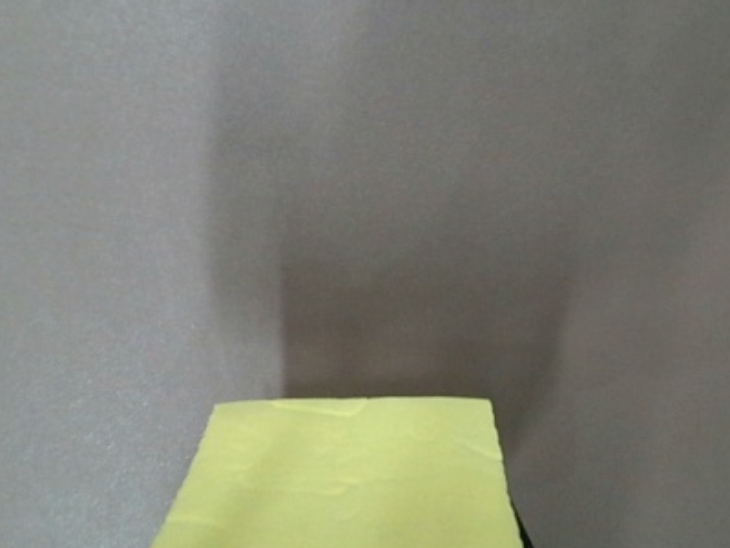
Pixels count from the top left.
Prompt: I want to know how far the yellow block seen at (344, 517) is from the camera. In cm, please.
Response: 12.0 cm

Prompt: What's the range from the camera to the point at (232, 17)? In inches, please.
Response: 7.1 in

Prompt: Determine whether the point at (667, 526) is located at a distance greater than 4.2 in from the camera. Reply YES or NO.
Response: YES

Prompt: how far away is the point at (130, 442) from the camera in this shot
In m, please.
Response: 0.203 m

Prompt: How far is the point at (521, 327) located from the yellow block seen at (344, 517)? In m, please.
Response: 0.098 m

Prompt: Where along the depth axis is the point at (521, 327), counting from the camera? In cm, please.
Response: 20.2 cm

